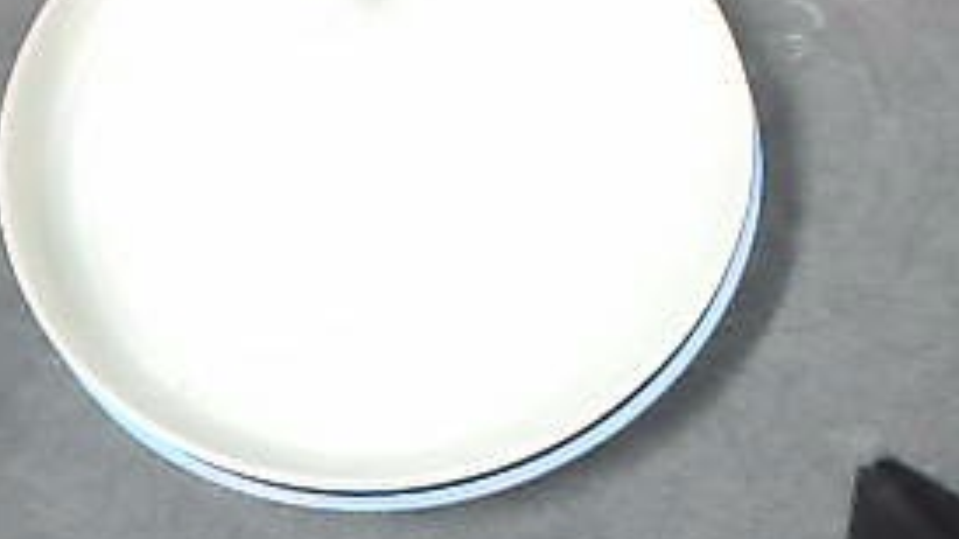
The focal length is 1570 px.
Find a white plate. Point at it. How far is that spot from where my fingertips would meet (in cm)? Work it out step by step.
Where the fingertips would meet: pixel (282, 513), depth ≈ 12.3 cm
White plate: pixel (376, 218), depth ≈ 44.1 cm
Ahead = object depth − fingertip depth = 44.1 − 12.3 = 31.8 cm
Right of the fingertips ≈ 2.9 cm
Down from the fingertips ≈ -0.6 cm
Straight-line distance = √(ahead² + right² + down²) = √(31.8² + 2.9² + (-0.6)²) = 31.9 cm
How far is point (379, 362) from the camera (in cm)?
41.4
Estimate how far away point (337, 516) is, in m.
0.400
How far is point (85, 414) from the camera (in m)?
0.427
